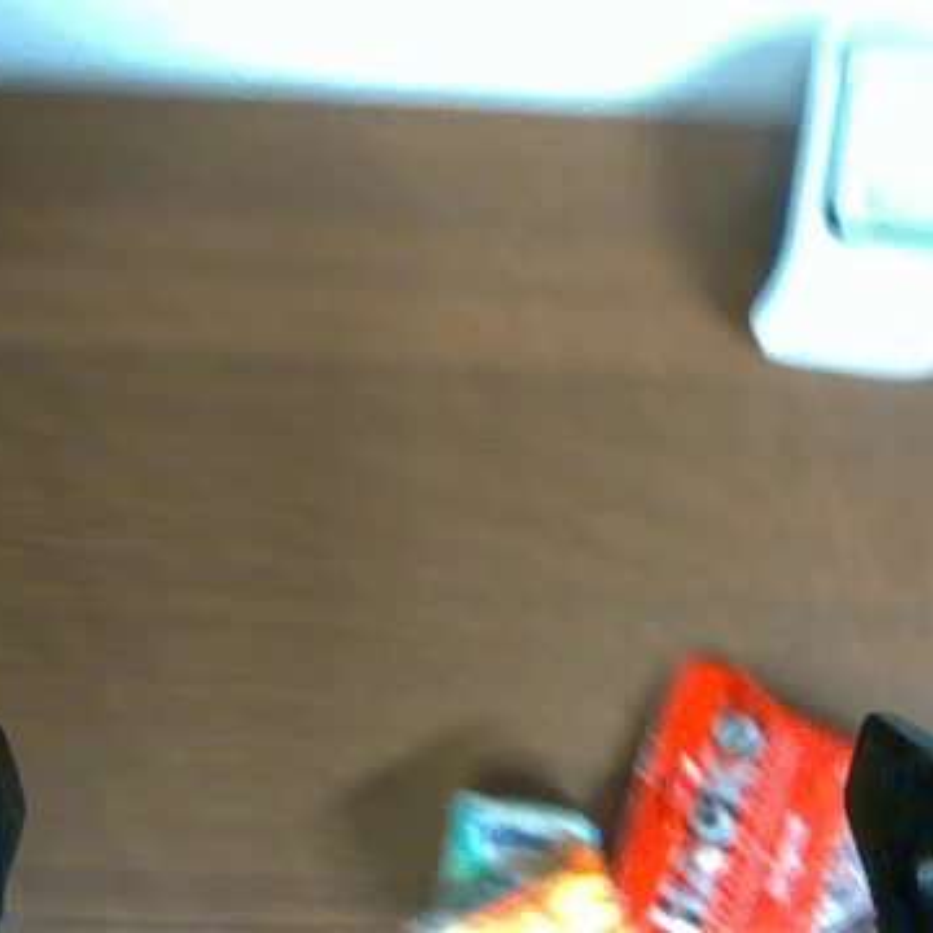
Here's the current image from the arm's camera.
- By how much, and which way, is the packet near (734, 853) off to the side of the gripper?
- 11.6 cm right or so.
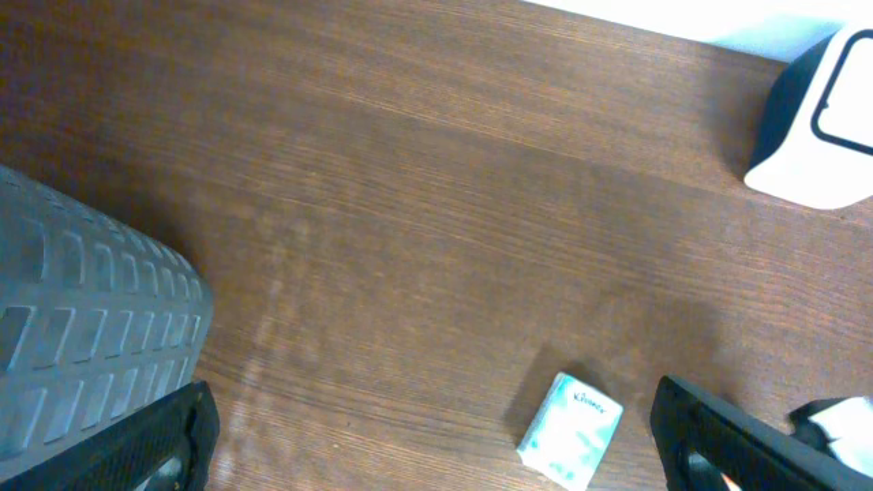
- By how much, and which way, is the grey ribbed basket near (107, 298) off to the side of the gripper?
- 16.8 cm left or so.
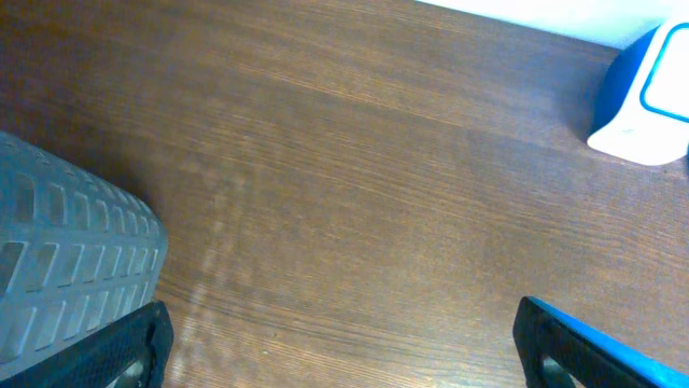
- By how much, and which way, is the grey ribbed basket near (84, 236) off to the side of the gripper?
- 16.9 cm left or so.
